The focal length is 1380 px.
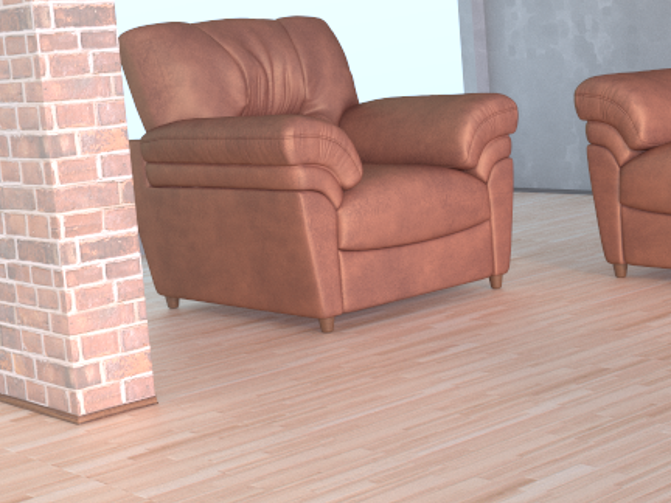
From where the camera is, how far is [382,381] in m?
3.33

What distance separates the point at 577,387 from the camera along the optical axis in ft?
10.2

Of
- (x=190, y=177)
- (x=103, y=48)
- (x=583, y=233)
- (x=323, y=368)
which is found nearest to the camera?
(x=103, y=48)

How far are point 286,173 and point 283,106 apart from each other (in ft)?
2.68

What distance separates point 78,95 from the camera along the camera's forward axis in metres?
3.14

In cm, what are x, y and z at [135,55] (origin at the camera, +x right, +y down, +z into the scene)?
(-62, -61, 437)

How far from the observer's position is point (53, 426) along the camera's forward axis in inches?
126

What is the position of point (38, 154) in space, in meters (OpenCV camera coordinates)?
(-0.66, -0.22, 3.15)

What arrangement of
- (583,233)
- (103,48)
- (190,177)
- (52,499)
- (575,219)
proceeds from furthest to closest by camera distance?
(575,219), (583,233), (190,177), (103,48), (52,499)

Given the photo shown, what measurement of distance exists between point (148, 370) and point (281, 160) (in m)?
0.79

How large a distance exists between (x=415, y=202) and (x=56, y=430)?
1.36 metres

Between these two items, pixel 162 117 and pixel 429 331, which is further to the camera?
pixel 162 117

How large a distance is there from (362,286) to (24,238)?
1076mm

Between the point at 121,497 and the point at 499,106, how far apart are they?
6.90 feet

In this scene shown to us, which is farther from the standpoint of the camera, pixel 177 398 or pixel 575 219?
pixel 575 219

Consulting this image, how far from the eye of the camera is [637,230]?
4.27m

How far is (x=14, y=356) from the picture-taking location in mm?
3396

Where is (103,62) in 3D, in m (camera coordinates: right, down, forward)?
(-0.52, -0.43, 3.17)

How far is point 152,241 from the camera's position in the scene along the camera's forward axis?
4455 millimetres

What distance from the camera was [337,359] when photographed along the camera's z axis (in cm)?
360

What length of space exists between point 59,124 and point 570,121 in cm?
401

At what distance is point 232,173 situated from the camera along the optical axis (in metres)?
4.00

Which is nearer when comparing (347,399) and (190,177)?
(347,399)
